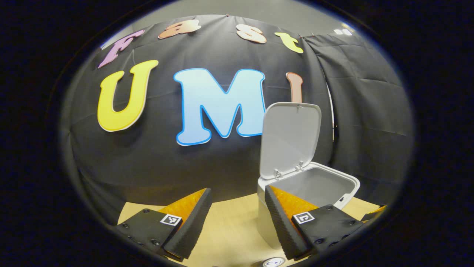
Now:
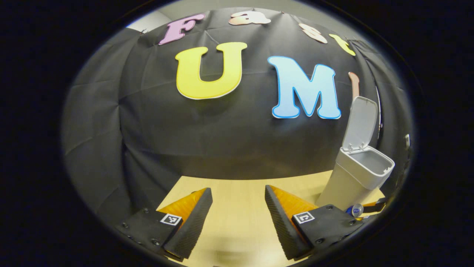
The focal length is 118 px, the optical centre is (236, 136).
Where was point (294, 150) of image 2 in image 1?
[216, 176]
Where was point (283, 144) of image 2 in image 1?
[200, 171]
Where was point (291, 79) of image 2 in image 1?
[199, 96]
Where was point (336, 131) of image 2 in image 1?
hidden
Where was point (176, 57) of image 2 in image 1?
[101, 84]
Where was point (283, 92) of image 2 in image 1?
[188, 113]
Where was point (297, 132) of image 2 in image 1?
[213, 156]
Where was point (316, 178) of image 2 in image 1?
[258, 199]
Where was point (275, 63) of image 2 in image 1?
[181, 80]
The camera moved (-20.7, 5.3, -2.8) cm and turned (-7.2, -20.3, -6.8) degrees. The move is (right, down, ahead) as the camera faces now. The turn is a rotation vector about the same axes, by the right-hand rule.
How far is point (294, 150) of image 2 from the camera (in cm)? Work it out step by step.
In image 1: (216, 176)
Lens distortion: too large to triangulate
Estimated depth ≈ 51.5 cm
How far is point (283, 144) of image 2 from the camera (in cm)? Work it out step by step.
In image 1: (200, 171)
Lens distortion: too large to triangulate
Estimated depth ≈ 50.9 cm
